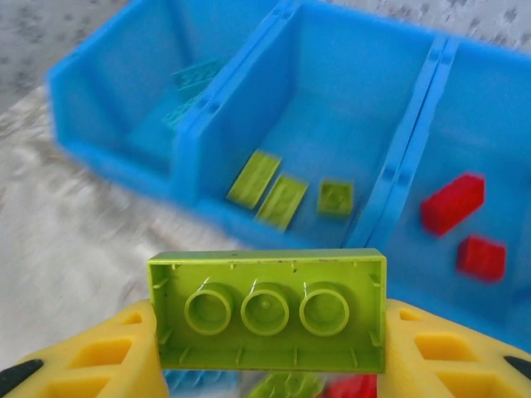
Wider than 40 millimeters? I mean the lime green lego seen at (290, 310). (yes/no)
No.
To pick up the red lego seen at (450, 205), how wide is it across?
35 millimeters.
What is the true length of the lime green lego seen at (290, 310), not its size in pixels?
58 millimeters.
Give an estimate of the distance between the red lego seen at (450, 205) and the green brick seen at (277, 211).
162 millimeters.
Of the two, the green brick seen at (277, 211) and the lime green lego seen at (290, 310), which is closest to the camera?
The lime green lego.
real length of the red lego seen at (450, 205)?
69 millimeters.
